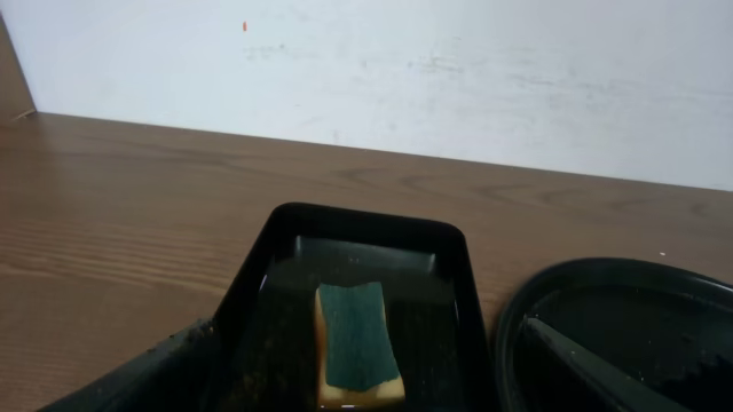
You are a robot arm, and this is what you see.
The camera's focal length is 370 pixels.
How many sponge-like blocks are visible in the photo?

There is one sponge-like block visible.

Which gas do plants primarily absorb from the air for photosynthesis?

Plants primarily absorb carbon dioxide for photosynthesis.

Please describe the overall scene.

A brown wood-grain surface stands against a pale, slightly marked wall. On it are a black rectangular tray holding a block with a dark green top and yellowish sides, and a black rounded container to the right. Dark gripper fingers extend into view from the lower edge.

I'd like the distance from the camera to the wall seen at [458, 69]. Give it in m.

Approximately 0.525 metres

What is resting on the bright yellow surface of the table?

The table surface is brown, not yellow.

